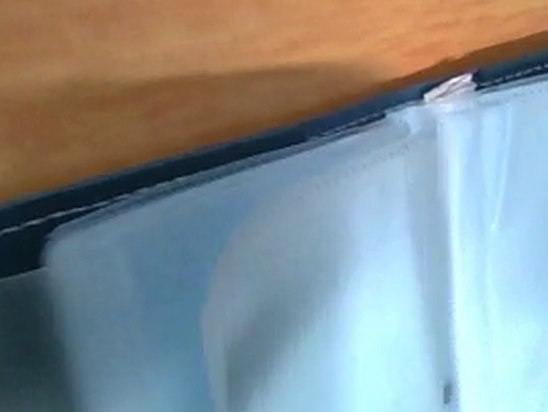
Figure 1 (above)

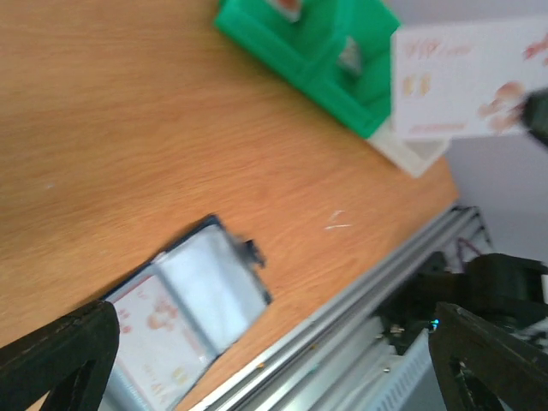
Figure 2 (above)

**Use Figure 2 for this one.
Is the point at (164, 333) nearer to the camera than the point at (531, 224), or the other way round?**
point at (164, 333)

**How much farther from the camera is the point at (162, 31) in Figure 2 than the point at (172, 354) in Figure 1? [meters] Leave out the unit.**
0.211

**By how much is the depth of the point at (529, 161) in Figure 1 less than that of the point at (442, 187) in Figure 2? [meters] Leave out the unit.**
0.481

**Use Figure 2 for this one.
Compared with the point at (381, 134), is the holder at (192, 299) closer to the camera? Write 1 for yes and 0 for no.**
1

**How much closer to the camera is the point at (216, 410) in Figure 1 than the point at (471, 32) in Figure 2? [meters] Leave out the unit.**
0.043

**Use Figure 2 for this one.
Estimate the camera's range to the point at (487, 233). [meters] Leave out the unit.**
0.695

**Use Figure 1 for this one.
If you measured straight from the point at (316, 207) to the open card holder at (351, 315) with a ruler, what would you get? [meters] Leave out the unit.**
0.018

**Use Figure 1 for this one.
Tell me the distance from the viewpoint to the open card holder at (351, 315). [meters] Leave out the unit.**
0.125

